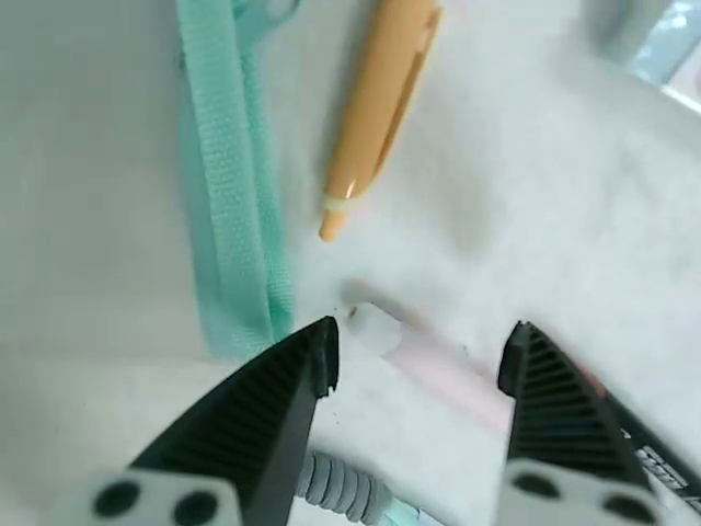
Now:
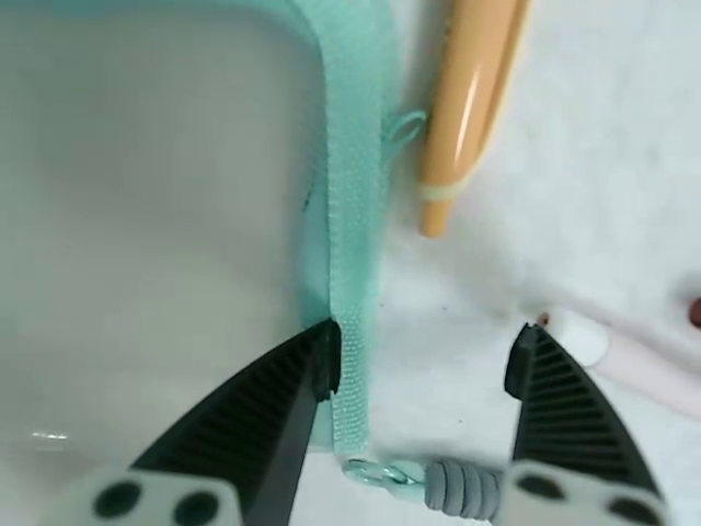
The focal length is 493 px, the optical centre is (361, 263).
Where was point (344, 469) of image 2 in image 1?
hidden
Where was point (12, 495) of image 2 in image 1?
out of view
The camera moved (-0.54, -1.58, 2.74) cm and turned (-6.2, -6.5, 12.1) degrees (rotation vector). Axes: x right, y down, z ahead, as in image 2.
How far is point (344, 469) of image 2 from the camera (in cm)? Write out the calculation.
In image 1: hidden, so can't triangulate
Depth ≈ 17.3 cm
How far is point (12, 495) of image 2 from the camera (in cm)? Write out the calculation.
In image 1: out of view, so can't triangulate
Depth ≈ 20.5 cm
